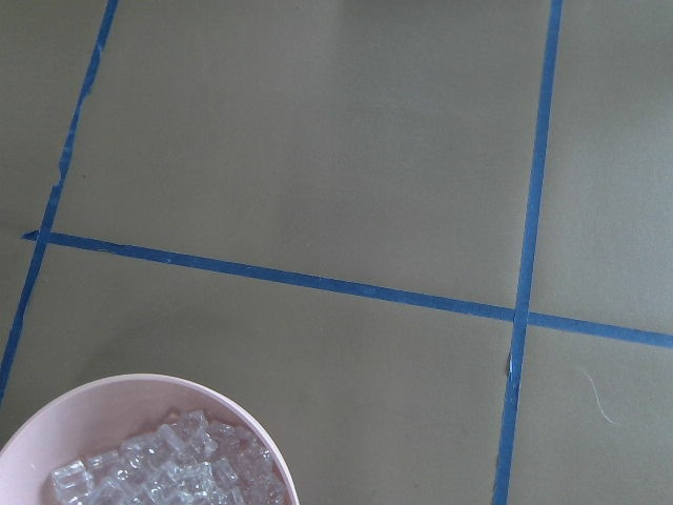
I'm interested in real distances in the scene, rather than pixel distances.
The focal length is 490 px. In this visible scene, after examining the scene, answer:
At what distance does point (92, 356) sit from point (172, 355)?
0.07m

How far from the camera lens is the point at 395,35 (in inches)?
16.98

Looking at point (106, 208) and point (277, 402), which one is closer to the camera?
point (277, 402)

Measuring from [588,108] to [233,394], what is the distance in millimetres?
375

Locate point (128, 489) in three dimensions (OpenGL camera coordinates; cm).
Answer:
(-14.3, -16.4, -33.3)

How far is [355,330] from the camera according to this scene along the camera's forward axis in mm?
387

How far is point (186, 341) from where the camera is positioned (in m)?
0.39

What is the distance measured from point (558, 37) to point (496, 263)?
0.21 meters

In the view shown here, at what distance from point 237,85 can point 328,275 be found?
18.8 cm

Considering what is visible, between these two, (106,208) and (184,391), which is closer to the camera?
(184,391)

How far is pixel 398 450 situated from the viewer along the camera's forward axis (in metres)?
0.37

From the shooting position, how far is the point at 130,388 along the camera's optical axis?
0.31 metres

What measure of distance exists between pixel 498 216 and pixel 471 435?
0.17 metres

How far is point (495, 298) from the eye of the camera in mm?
386

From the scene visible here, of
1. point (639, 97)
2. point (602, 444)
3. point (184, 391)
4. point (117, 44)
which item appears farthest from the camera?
point (117, 44)

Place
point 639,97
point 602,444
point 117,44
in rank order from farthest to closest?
1. point 117,44
2. point 639,97
3. point 602,444

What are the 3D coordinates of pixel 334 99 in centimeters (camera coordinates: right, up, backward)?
(-0.3, 13.2, -42.4)

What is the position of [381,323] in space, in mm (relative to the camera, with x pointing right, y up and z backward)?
(35, -58, -387)

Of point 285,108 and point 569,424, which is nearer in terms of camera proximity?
point 569,424

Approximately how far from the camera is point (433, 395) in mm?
376

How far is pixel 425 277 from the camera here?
1.287 feet

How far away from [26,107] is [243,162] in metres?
0.21

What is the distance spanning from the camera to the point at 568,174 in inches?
15.79
